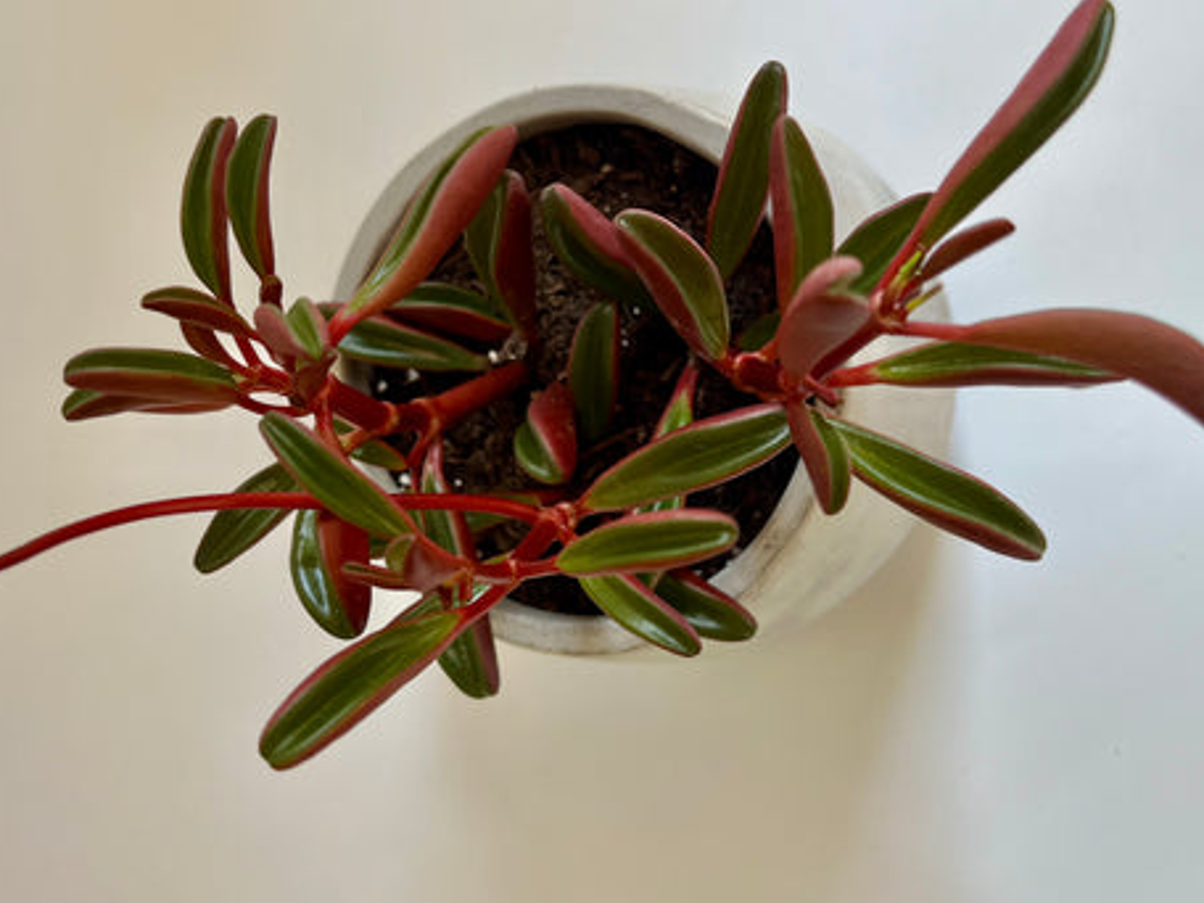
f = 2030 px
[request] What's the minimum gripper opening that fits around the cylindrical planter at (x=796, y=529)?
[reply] 140 millimetres
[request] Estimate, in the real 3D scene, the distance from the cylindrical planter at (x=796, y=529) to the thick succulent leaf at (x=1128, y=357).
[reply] 135 millimetres
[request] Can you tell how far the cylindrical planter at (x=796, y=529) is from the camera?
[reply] 467 millimetres
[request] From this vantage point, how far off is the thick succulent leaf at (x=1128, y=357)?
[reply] 345 millimetres
